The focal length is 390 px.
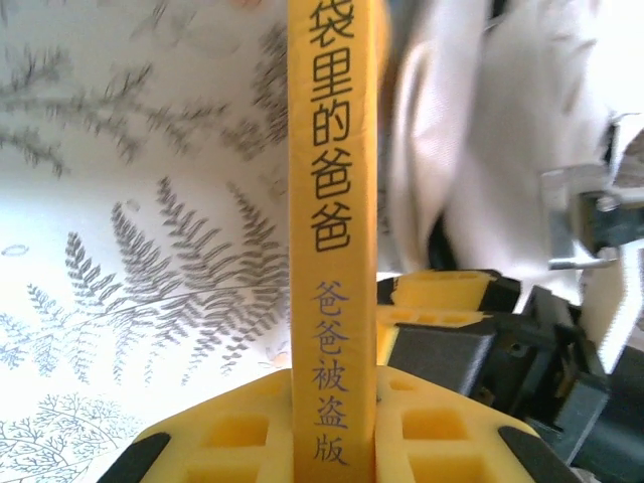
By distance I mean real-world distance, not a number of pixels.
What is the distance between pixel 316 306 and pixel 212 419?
0.029 metres

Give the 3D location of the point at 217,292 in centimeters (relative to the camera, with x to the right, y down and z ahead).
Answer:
(-5.0, 2.3, 18.3)

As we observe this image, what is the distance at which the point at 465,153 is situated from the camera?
0.804 ft

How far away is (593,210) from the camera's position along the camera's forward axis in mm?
143

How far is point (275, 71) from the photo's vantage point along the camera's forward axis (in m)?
0.172

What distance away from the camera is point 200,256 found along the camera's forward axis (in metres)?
0.172

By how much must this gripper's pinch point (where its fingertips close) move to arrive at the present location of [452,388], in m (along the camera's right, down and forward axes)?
(0.047, 0.022, 0.056)

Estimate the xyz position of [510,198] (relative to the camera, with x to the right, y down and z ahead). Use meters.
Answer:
(0.126, -0.030, 0.266)

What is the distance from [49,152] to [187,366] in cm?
10.7

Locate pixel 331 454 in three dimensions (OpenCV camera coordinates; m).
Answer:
(0.001, 0.034, 0.062)

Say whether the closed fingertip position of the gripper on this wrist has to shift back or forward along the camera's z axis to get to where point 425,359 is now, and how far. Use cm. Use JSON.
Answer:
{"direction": "forward", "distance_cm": 6.0}

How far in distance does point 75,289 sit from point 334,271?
4.85 inches

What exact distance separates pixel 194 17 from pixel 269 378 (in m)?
0.133

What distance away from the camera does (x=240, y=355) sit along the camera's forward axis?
203 millimetres

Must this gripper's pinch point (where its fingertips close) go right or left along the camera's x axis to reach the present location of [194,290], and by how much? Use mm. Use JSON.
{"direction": "left", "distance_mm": 60}

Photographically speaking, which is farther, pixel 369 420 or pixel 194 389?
pixel 194 389

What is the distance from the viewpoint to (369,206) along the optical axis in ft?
0.197

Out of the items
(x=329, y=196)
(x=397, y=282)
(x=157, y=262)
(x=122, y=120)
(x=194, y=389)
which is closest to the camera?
(x=329, y=196)

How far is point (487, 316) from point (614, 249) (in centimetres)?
5.2

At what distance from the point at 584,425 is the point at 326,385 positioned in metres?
0.119

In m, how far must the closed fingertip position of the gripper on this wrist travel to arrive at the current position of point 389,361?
0.072

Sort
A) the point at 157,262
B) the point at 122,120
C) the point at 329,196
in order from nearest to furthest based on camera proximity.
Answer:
the point at 329,196 → the point at 122,120 → the point at 157,262

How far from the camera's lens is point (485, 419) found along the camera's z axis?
66 millimetres

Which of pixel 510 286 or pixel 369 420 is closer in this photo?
pixel 369 420

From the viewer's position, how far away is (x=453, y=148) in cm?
21.3

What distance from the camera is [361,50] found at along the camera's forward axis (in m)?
0.059

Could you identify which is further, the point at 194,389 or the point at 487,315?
the point at 194,389
